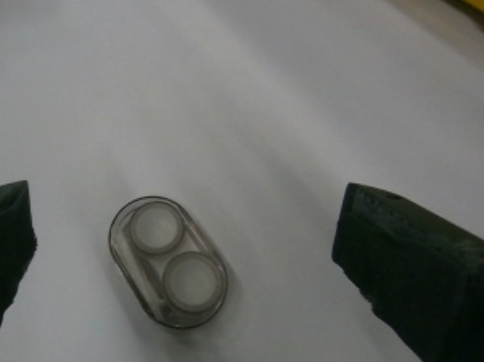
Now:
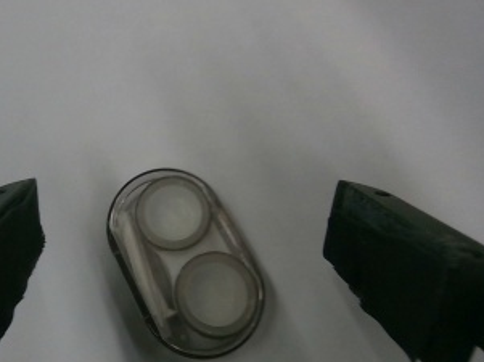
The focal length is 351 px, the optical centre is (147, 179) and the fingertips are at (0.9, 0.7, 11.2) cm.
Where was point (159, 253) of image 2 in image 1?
[149, 259]
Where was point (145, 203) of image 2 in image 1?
[136, 223]
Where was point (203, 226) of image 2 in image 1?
[179, 234]
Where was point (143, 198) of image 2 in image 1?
[134, 219]
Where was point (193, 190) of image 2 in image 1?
[170, 210]
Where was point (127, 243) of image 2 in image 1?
[125, 253]
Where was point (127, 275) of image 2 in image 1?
[127, 276]
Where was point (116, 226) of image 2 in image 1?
[116, 243]
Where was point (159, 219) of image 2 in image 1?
[147, 233]
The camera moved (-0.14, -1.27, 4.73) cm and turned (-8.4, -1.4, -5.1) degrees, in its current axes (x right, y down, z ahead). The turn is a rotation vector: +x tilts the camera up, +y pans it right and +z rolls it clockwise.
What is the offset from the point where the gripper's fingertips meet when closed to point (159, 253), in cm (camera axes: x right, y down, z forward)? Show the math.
Match in image 1: (149, 259)
Lens distortion: small
With the camera's turn undone = (149, 259) rotated by (8.4, 1.4, 5.1) degrees = (153, 207)
Disparity in y = 207 - 253 = -46 px
Pixels from centre = 207 - 179 = 28 px
Depth = (focal length × move down - pixels from centre × move ahead) / disparity = (351 × (-1.27) - 28 × 4.73) / (-46) = (-445.77 - 132.44) / (-46) = -578.21 / (-46) = 12.6 cm
Right of the camera = (x - centre x) × depth / focal length = (159 - 147) × 12.6 / 351 = 0.4 cm
Down from the camera = (y - centre y) × depth / focal length = (253 - 179) × 12.6 / 351 = 2.7 cm
Offset = (right, down, depth) - fingertips = (0.4, 2.7, 12.6) - (0.9, 0.7, 11.2) = (-0.5, 2.0, 1.4) cm
Would the fingertips close on that exact spot? no
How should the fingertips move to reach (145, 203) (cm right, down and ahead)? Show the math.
Match in image 1: (136, 223)
Lens distortion: small
With the camera's turn undone = (136, 223) rotated by (8.4, 1.4, 5.1) degrees = (143, 171)
Disparity in y = 171 - 203 = -32 px
Pixels from centre = 171 - 179 = -8 px
Depth = (focal length × move down - pixels from centre × move ahead) / disparity = (351 × (-1.27) - (-8) × 4.73) / (-32) = (-445.77 - (-37.84)) / (-32) = -407.93 / (-32) = 12.7 cm
Right of the camera = (x - centre x) × depth / focal length = (145 - 147) × 12.7 / 351 = -0.1 cm
Down from the camera = (y - centre y) × depth / focal length = (203 - 179) × 12.7 / 351 = 0.9 cm
Offset = (right, down, depth) - fingertips = (-0.1, 0.9, 12.7) - (0.9, 0.7, 11.2) = (-1.0, 0.2, 1.5) cm
Would the fingertips close on that exact spot? maybe
